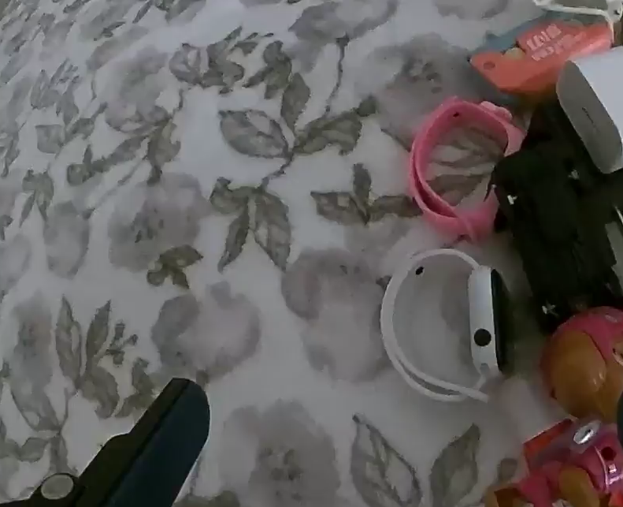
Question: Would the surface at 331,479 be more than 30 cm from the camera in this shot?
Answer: No

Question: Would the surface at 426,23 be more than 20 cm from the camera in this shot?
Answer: Yes

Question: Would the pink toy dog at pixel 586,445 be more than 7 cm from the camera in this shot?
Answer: Yes

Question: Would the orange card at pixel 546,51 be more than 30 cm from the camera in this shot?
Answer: No

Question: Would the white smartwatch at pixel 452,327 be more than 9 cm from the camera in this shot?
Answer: Yes

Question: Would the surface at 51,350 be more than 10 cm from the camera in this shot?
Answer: Yes

